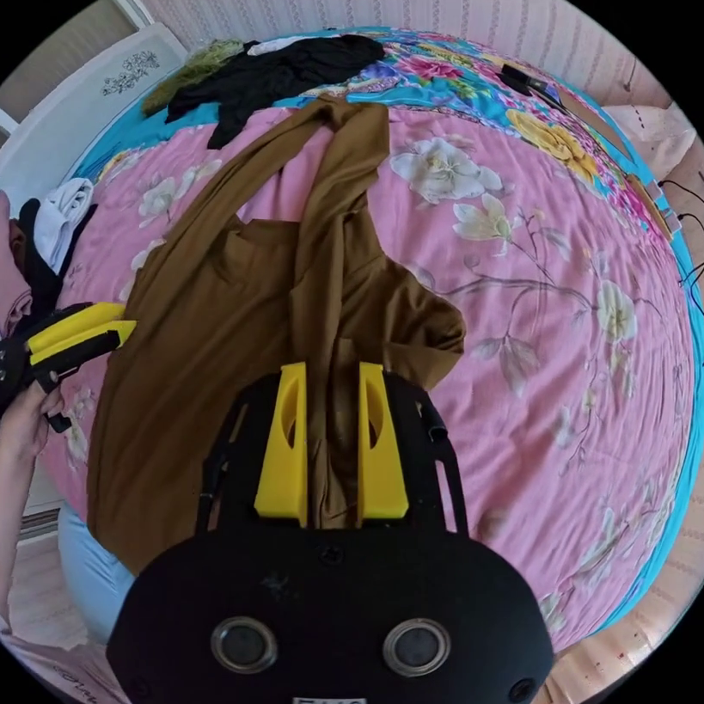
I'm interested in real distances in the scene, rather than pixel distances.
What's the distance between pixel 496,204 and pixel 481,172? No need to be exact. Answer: Close to 5cm.
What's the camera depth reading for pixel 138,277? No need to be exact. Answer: I'd say 24cm.
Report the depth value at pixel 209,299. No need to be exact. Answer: Pixel 209,299 sits about 23cm away.
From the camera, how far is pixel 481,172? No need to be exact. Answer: Estimated at 22cm.
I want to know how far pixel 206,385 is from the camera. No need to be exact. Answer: It's roughly 21cm from the lens.
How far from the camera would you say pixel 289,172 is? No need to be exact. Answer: 24cm or so.
